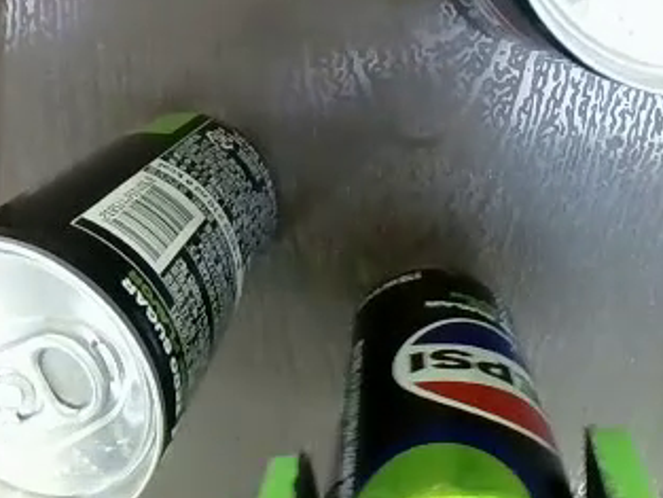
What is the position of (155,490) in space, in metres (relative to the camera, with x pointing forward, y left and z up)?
(0.265, 0.065, -0.087)

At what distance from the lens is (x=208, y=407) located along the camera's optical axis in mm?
251

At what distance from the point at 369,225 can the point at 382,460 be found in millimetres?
107

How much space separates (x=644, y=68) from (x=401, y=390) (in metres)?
0.080

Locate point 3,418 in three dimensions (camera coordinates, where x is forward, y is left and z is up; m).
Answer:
(0.117, 0.054, -0.028)

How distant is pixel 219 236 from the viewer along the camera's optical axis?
0.161 meters

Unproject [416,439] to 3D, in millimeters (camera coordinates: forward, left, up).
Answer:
(129, -14, -33)

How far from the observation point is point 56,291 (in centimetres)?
11.1

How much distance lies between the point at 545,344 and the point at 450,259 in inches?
1.64

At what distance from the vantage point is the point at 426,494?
11.2 centimetres

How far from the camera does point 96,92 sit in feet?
0.720

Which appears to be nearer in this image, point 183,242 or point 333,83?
point 183,242

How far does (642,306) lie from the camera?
0.741ft

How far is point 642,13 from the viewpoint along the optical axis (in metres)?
0.090

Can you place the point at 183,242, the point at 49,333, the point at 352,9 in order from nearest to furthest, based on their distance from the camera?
the point at 49,333
the point at 183,242
the point at 352,9

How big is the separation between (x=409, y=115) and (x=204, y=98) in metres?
0.059

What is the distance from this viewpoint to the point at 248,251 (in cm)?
18.5

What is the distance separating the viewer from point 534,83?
0.207 meters

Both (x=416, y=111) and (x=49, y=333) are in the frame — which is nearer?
(x=49, y=333)

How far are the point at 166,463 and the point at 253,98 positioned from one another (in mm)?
131

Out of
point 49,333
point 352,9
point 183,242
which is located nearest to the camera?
point 49,333

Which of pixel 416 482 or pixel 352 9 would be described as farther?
pixel 352 9

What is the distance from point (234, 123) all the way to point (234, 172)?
0.034 metres
